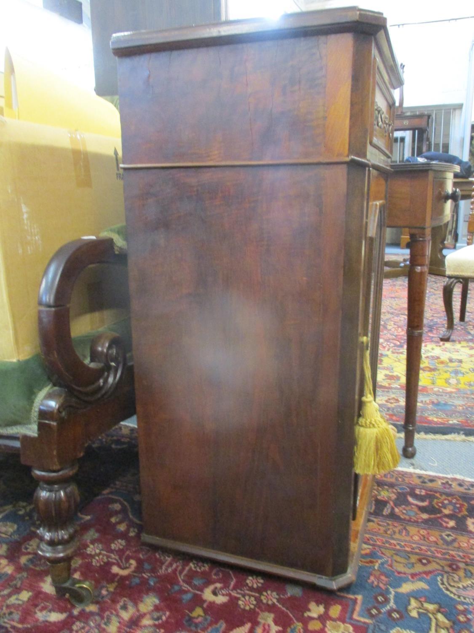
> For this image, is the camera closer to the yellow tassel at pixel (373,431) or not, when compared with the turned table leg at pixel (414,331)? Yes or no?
Yes.
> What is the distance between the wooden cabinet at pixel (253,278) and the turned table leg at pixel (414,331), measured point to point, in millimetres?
637 millimetres.
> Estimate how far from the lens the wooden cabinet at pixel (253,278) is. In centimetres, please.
124.3 centimetres.
